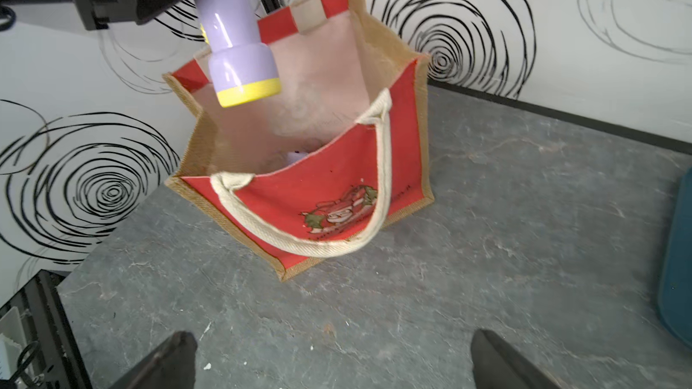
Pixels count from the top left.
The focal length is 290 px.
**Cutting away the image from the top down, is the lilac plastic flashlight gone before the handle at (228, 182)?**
Yes

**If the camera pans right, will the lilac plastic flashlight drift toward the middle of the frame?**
No

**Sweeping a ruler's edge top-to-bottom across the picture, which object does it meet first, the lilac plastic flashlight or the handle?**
The lilac plastic flashlight

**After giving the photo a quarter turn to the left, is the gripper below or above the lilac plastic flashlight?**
Above

